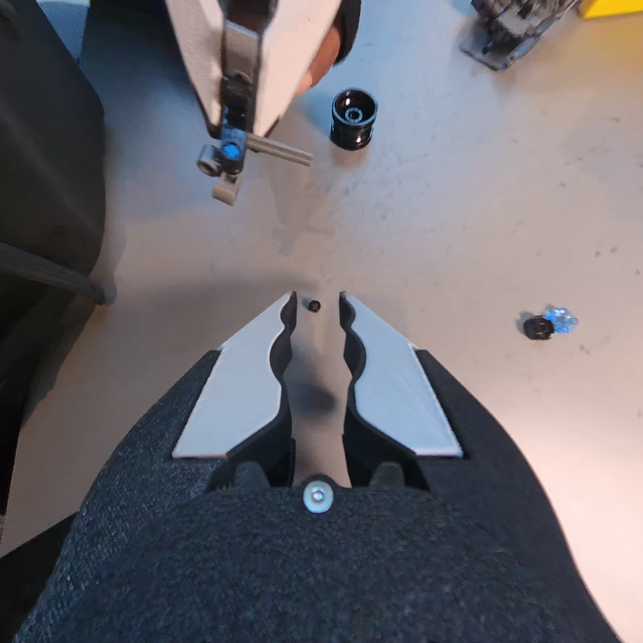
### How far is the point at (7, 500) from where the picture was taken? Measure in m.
That's 0.146 meters.

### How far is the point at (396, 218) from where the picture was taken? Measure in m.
That's 0.184 meters.

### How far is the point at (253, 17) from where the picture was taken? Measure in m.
That's 0.140 meters.

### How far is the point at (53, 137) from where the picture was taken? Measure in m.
That's 0.149 meters.

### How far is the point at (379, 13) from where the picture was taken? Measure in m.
That's 0.222 meters.

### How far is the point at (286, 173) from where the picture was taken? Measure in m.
That's 0.190 meters.

